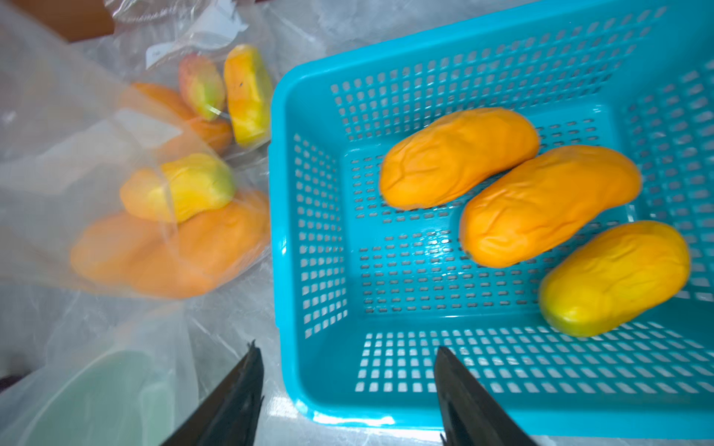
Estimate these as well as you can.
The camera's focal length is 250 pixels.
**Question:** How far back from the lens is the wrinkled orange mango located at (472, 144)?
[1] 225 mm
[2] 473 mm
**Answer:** [1] 225 mm

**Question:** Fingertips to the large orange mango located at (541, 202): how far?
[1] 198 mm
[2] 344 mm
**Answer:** [1] 198 mm

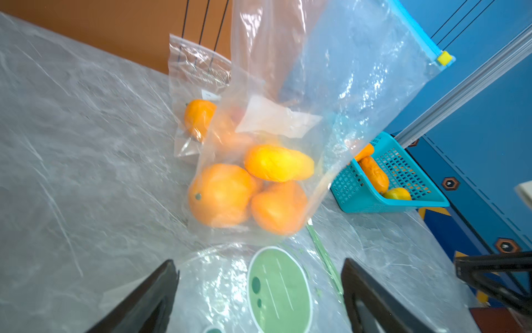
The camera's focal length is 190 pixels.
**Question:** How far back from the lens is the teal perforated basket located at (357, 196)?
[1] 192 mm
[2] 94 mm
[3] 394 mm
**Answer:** [3] 394 mm

